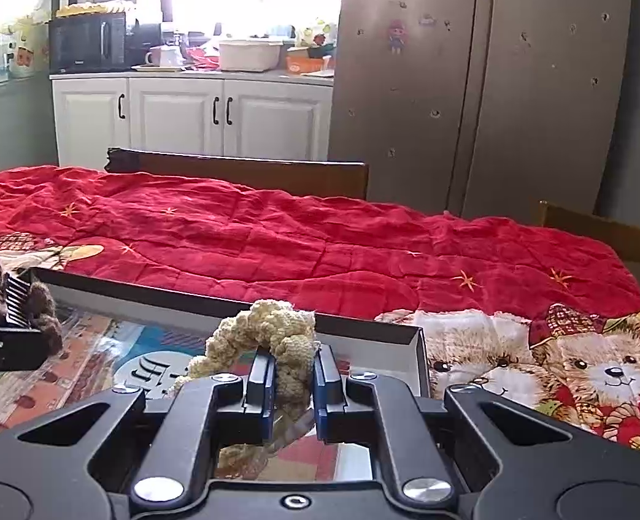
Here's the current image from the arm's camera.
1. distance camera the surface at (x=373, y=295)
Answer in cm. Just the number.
40.7
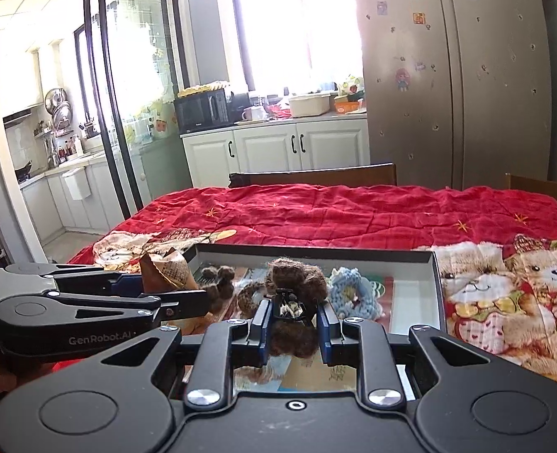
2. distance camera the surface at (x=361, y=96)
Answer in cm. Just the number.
170.9
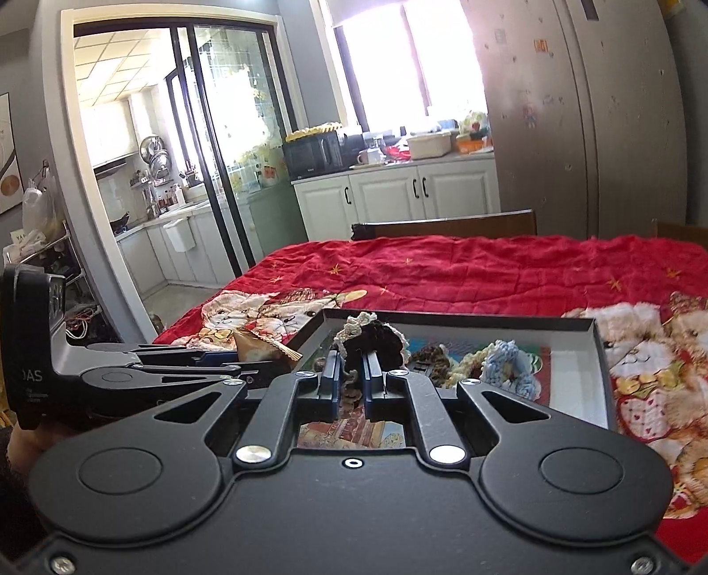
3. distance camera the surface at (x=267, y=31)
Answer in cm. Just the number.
194.5
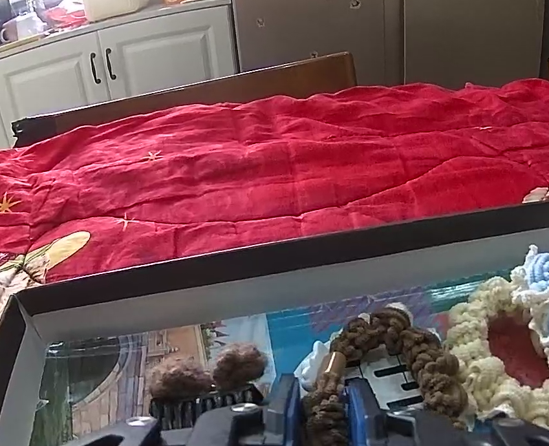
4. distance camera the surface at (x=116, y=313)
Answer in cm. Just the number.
20.4
